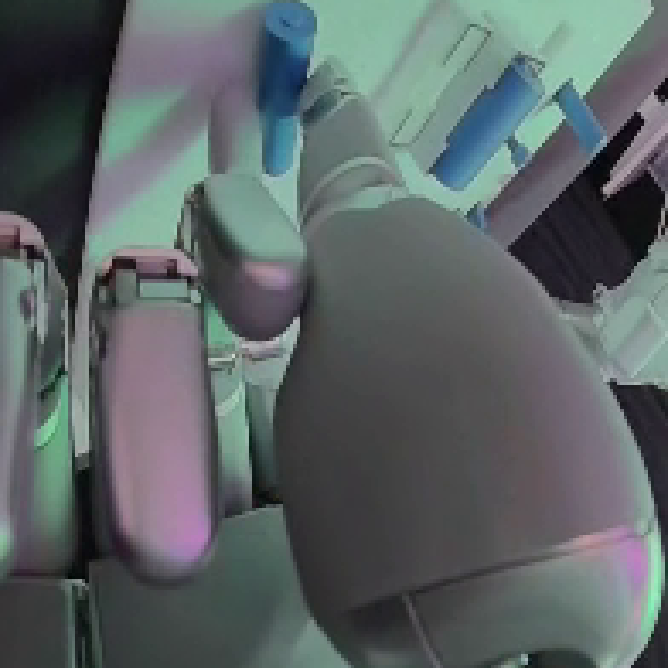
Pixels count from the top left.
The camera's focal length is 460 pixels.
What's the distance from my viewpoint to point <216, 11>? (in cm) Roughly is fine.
10
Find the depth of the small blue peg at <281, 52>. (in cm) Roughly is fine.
10
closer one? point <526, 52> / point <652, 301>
point <526, 52>
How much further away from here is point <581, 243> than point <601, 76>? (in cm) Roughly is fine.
170
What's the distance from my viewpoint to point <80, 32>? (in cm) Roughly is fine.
8
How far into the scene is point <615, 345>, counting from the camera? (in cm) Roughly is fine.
35
